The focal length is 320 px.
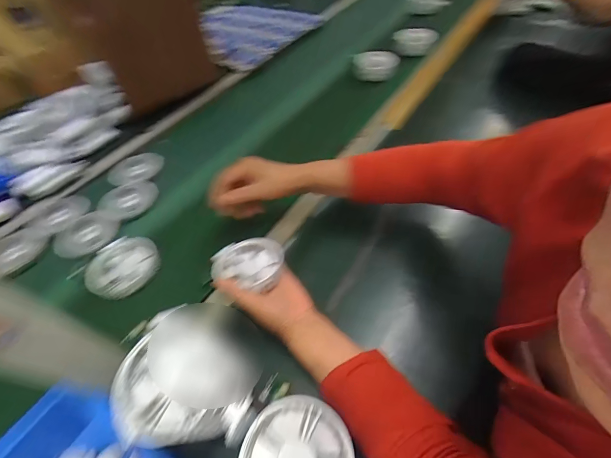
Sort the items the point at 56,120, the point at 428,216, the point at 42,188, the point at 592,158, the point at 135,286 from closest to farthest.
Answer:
1. the point at 592,158
2. the point at 135,286
3. the point at 428,216
4. the point at 42,188
5. the point at 56,120

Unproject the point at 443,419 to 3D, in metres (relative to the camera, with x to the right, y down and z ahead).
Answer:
(0.144, 0.199, 0.333)

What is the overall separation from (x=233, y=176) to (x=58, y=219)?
0.400m

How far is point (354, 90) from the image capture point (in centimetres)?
87.1

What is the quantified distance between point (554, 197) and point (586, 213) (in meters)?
0.026

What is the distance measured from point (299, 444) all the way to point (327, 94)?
2.777ft

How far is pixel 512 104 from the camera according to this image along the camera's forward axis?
71.6 centimetres

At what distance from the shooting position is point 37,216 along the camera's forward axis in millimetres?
603

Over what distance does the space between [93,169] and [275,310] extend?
0.538 metres

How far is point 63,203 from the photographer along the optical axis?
0.623 m

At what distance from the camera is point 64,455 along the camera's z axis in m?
0.353

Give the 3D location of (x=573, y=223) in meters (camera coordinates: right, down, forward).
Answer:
(0.192, -0.004, 0.229)

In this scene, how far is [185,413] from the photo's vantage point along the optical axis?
0.281 m

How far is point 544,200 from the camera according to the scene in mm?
249

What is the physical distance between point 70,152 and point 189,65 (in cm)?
35.4

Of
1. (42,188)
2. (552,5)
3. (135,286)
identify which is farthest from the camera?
(552,5)

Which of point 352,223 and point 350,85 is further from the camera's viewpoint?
point 350,85

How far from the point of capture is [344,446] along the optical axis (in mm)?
279

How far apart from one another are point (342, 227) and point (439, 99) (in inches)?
15.70

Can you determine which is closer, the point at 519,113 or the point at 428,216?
the point at 428,216

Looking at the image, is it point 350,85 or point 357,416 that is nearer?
point 357,416

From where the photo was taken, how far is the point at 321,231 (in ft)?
2.164

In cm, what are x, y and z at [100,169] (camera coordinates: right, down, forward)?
(-43.3, -12.6, 67.3)
